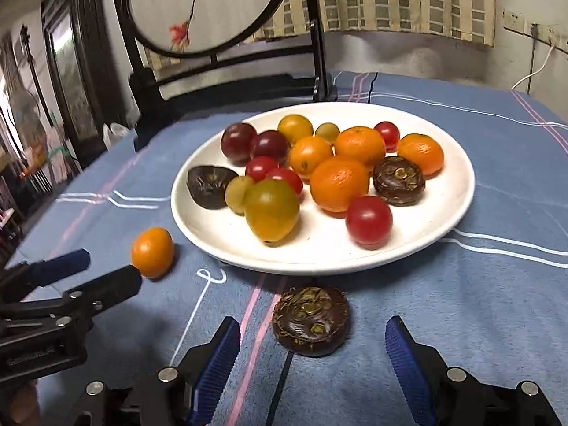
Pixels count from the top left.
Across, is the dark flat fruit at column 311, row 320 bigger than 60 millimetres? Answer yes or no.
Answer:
no
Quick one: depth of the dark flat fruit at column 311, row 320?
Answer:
about 5.3 inches
